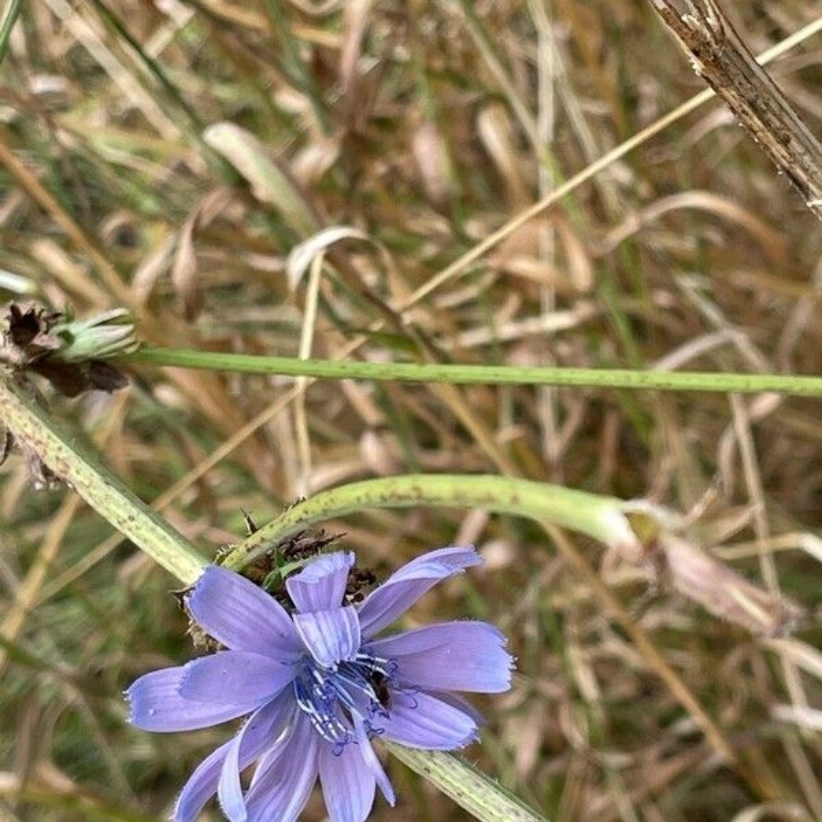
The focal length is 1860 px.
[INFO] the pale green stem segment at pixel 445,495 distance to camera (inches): 7
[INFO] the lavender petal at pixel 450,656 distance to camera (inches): 7
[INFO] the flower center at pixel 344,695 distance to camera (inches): 7
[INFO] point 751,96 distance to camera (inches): 7
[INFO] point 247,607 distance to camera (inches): 6
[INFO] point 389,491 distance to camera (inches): 7
